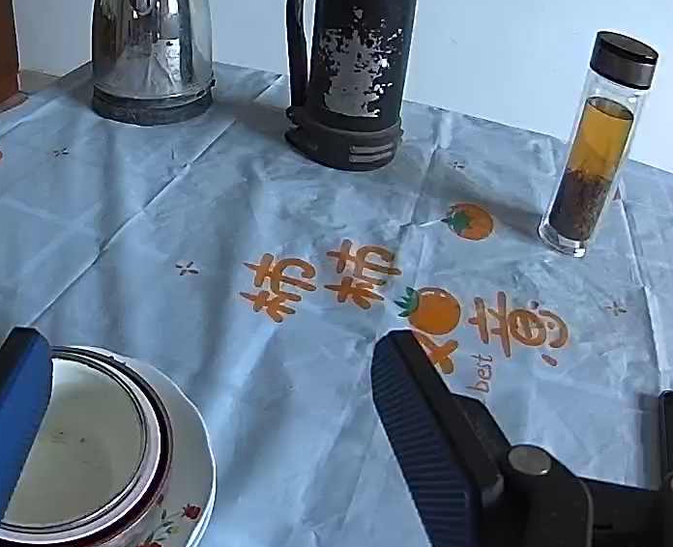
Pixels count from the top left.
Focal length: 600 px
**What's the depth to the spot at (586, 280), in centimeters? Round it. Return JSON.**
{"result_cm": 56}

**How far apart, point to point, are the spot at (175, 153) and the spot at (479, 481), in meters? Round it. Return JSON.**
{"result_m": 0.61}

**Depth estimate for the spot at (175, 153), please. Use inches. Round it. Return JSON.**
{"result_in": 25}

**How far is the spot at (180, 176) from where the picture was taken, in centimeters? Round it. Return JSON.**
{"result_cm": 60}

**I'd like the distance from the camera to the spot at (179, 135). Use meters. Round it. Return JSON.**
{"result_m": 0.66}

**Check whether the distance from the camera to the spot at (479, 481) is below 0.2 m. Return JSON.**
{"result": true}

